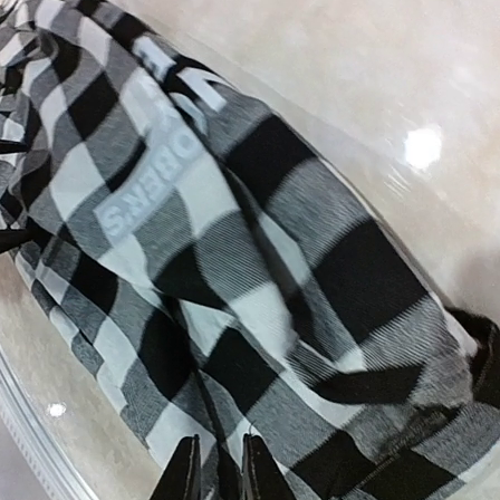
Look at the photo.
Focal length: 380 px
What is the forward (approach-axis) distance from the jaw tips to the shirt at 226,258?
85 millimeters

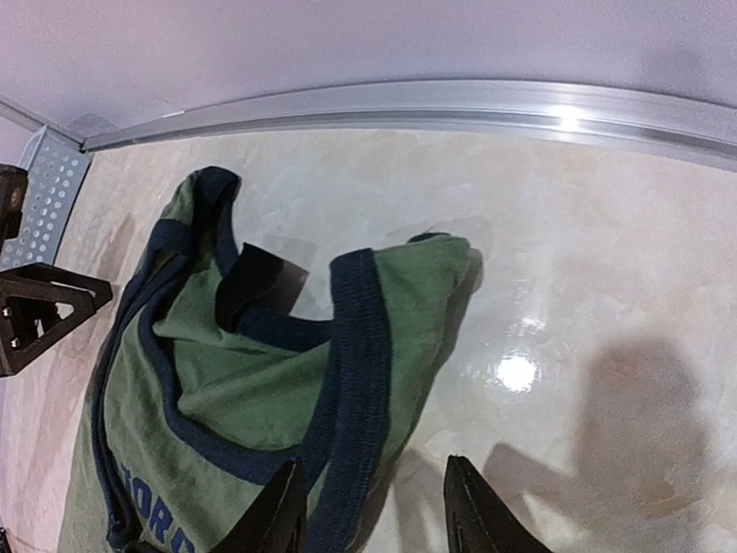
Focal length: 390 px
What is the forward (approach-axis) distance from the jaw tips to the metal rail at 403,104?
150 millimeters

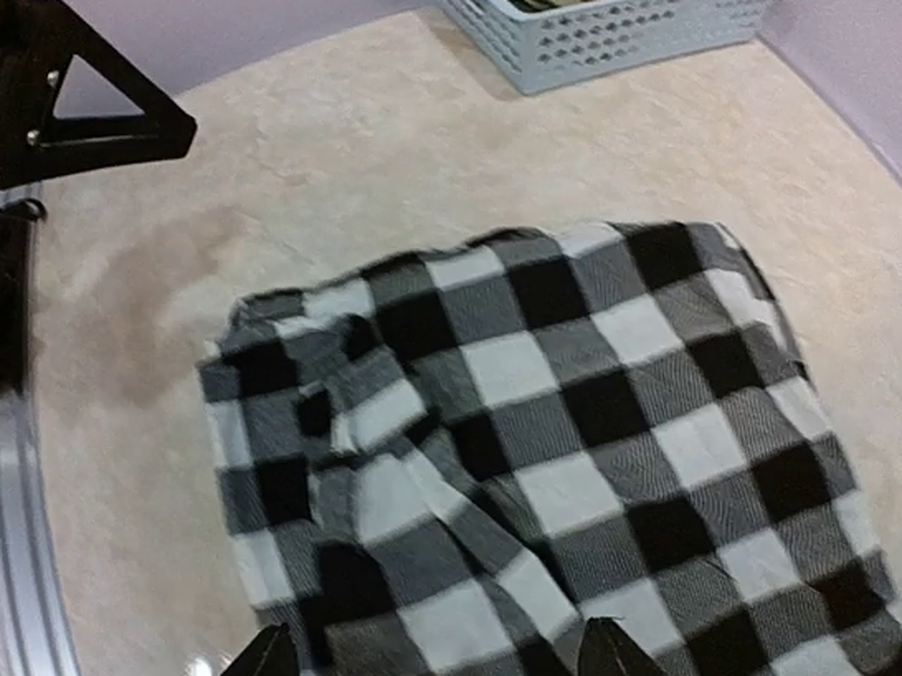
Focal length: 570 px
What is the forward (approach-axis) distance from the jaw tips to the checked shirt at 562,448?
179 millimeters

